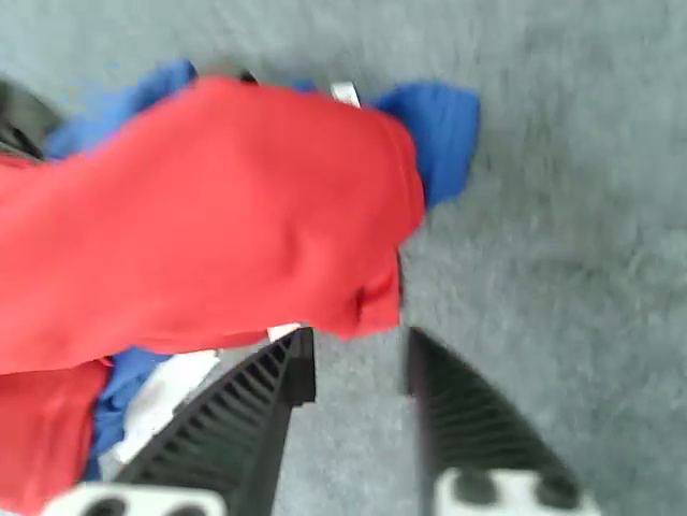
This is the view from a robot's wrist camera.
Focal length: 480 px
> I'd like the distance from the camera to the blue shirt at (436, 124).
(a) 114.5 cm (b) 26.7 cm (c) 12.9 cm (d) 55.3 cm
(b) 26.7 cm
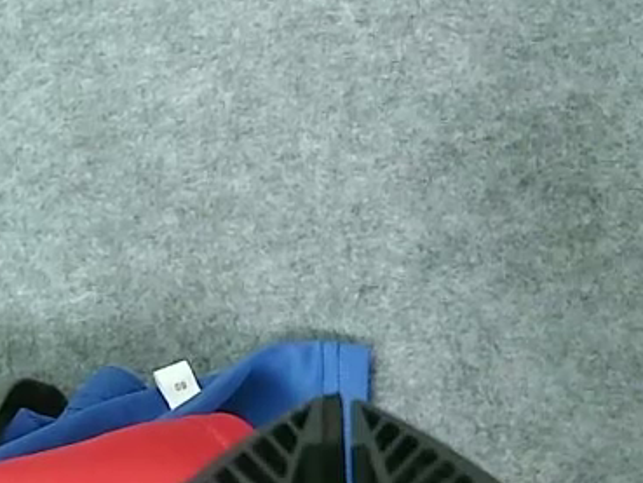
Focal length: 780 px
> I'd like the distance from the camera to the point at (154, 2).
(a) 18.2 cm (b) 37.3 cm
(b) 37.3 cm
